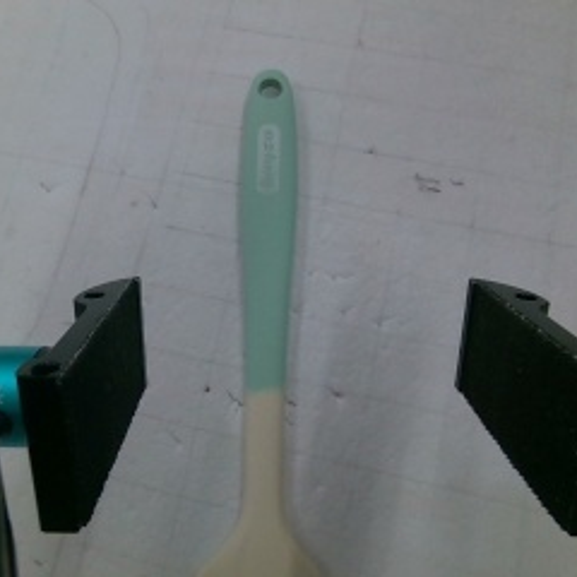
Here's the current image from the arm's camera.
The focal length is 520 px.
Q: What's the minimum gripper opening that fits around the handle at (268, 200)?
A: 0.017 metres
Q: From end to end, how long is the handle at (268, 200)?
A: 0.107 metres
